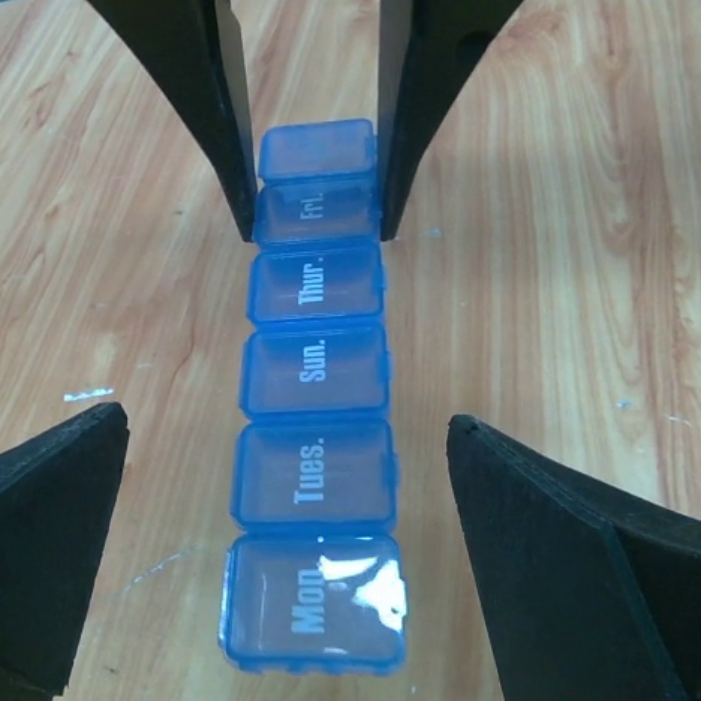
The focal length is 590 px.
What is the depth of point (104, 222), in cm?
32.5
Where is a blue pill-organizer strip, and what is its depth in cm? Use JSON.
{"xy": [316, 599], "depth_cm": 12.6}
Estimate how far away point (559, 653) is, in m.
0.086
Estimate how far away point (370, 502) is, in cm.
13.4
